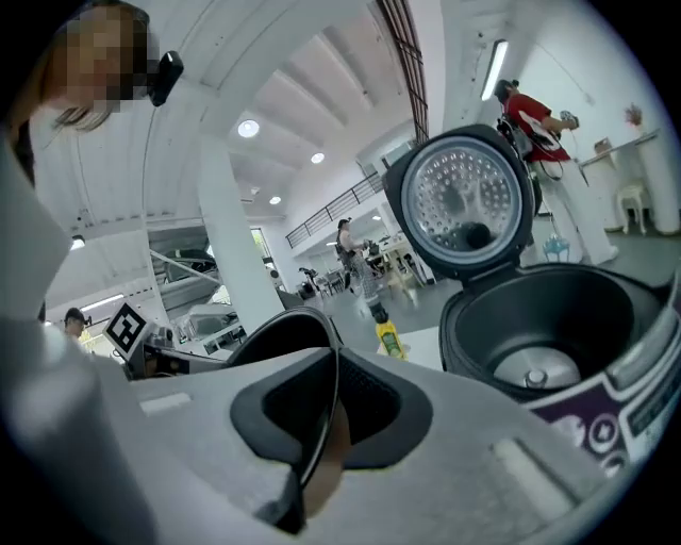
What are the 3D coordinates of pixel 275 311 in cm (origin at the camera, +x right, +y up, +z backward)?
(-42.5, -29.4, -104.4)

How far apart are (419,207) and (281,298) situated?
1055mm

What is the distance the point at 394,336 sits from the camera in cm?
38.8

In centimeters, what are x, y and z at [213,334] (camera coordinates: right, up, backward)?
(-83.1, -44.6, -88.0)

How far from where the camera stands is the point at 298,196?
660.5 cm

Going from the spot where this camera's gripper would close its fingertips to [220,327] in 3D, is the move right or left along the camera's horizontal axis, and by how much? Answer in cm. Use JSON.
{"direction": "left", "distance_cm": 80.6}

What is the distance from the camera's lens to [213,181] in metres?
0.955

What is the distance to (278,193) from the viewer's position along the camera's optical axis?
6397 mm

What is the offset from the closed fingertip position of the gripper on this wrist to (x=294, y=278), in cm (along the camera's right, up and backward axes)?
(-191.9, -39.0, -696.3)

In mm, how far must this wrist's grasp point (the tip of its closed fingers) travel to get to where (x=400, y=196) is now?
270

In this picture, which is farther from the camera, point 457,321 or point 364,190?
point 364,190

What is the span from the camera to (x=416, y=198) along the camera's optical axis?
263 millimetres

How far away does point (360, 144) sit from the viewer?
4981 mm

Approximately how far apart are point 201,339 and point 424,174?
1386mm

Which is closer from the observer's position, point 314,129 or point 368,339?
point 368,339

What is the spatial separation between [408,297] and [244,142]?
5516mm

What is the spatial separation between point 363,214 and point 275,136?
394.0cm

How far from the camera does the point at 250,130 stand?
2909 millimetres

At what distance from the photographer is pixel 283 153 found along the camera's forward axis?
4686mm

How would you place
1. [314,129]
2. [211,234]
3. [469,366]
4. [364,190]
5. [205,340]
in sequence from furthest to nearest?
[364,190] > [314,129] > [211,234] > [205,340] > [469,366]

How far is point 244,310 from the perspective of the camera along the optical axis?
0.932 m

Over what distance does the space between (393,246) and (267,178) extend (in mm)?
5556

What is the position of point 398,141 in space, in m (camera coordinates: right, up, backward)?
(2.126, 4.421, -4.523)

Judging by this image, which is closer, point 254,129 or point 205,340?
point 205,340

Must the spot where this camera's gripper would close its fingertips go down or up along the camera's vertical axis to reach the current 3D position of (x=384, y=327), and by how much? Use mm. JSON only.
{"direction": "down", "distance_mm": 100}

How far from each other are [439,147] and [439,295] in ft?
6.403

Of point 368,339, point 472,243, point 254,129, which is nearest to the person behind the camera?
point 472,243
